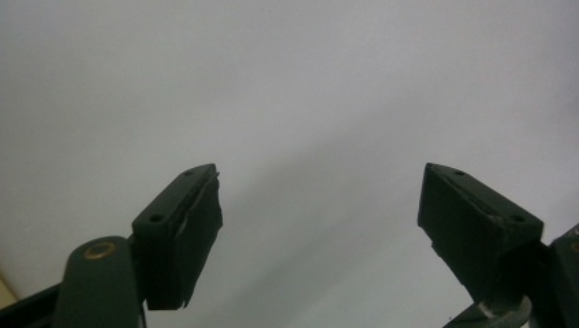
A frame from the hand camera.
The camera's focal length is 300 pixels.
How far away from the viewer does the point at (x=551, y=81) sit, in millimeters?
about 254 millimeters
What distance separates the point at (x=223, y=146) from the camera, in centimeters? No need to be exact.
about 19 centimeters
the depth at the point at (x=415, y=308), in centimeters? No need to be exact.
about 23 centimeters
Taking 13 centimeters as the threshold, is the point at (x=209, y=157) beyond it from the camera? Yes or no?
yes
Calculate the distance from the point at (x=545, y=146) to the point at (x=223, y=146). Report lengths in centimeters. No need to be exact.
about 27 centimeters
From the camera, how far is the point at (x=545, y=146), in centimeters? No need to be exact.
about 26 centimeters
